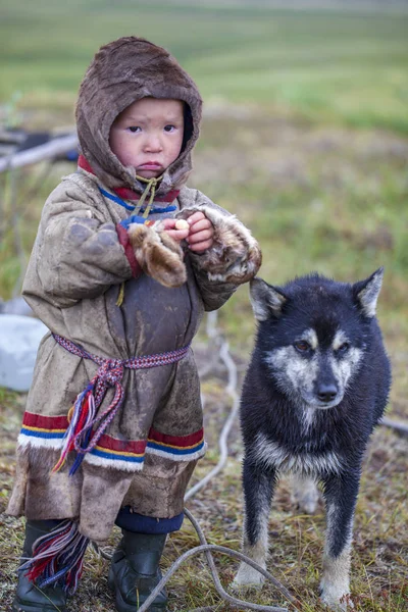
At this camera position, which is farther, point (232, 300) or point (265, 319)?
point (232, 300)

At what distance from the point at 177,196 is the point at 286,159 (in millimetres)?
7340

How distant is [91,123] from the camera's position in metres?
2.41

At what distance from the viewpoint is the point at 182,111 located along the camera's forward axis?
256cm

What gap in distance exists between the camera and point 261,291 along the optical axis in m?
2.82

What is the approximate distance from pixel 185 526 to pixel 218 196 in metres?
5.91

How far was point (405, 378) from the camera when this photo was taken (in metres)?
5.64

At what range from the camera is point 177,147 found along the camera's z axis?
2584 millimetres

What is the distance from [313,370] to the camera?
107 inches

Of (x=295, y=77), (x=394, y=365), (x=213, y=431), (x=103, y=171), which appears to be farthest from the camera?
(x=295, y=77)

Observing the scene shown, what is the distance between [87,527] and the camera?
8.07 feet

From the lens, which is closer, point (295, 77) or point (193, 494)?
point (193, 494)

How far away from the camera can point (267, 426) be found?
2.96 m

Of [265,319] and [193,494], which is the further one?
[193,494]

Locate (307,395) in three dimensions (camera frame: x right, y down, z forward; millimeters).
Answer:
(391, 337, 2732)

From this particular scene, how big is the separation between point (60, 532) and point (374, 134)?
30.4ft

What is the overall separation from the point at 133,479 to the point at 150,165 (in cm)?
114

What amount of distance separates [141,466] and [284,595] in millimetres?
862

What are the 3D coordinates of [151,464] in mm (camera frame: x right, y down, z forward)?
(-193, 583, 2662)

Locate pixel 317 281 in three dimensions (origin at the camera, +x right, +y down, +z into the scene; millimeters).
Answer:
(473, -104, 3010)

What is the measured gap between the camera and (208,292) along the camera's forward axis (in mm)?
2619

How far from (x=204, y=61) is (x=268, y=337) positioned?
755 centimetres

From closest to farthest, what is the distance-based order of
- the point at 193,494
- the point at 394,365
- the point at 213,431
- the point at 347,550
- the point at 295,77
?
the point at 347,550
the point at 193,494
the point at 213,431
the point at 394,365
the point at 295,77
